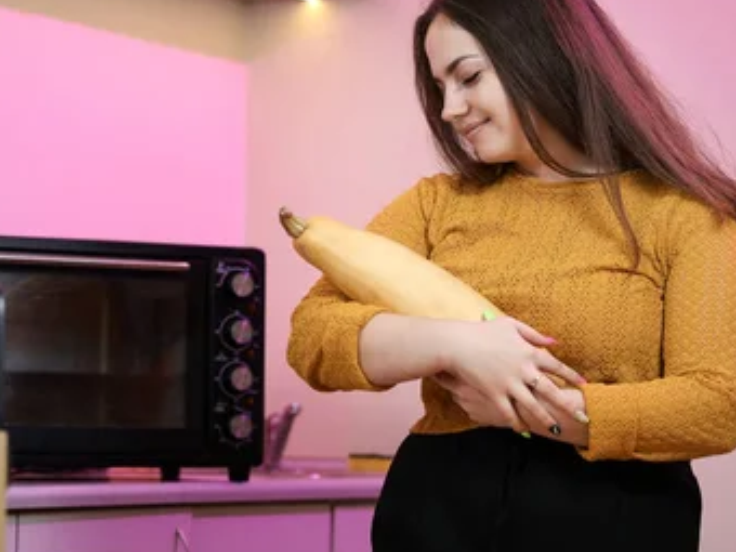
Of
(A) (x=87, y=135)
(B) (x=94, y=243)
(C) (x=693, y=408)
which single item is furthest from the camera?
(A) (x=87, y=135)

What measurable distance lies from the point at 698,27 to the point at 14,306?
126 centimetres

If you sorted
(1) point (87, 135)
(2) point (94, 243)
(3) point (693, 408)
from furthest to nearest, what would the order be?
(1) point (87, 135)
(2) point (94, 243)
(3) point (693, 408)

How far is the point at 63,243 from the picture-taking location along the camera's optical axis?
110 inches

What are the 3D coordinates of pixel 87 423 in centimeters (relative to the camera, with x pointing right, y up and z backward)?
(-42, -22, -280)

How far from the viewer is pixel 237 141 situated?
374 centimetres

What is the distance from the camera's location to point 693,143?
6.16ft

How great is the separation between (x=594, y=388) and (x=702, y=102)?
5.27ft

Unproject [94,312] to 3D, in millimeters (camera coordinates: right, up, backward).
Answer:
(-417, -56, -2839)

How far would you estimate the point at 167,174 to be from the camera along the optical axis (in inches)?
141

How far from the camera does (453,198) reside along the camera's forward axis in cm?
192

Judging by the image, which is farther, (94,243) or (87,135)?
(87,135)

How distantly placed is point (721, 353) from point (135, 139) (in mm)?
1996

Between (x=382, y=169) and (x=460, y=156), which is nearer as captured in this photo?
(x=460, y=156)

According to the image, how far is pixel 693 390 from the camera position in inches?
66.0

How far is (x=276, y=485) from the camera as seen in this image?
2.90 meters

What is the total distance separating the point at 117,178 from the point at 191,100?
0.85ft

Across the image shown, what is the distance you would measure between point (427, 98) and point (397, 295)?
0.97 feet

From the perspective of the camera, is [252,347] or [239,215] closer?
[252,347]

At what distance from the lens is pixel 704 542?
3157 millimetres

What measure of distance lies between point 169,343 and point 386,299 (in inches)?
46.5

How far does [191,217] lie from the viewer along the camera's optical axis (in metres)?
3.63

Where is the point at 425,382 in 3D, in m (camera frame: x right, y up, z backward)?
(0.06, -0.10, -1.84)
